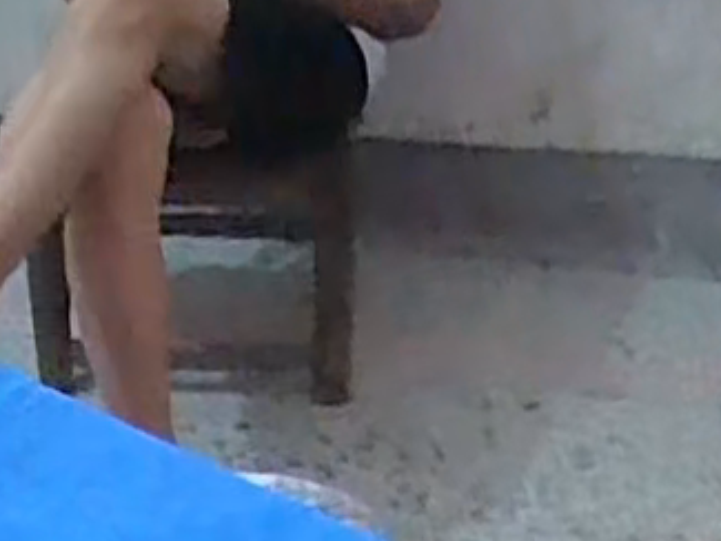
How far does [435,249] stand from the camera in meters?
2.38

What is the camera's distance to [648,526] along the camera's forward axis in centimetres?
165.9

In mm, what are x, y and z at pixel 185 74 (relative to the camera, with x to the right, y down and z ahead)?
(-185, -206, 1533)

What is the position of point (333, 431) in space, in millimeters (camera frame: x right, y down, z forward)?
(-33, 200, 1800)

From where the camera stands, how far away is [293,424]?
1.81 m

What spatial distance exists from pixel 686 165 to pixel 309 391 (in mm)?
744

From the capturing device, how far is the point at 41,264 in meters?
1.59

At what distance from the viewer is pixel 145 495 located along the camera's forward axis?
704 mm

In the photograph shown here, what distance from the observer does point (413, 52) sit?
1940 millimetres

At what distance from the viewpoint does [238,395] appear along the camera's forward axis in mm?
1835

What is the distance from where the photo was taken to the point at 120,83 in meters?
1.34

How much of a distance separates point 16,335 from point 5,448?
38.64 inches

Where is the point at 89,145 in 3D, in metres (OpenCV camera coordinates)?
(-0.265, -0.123, 1.416)

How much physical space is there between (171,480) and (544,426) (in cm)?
118.2

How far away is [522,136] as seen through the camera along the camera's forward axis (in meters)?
2.30
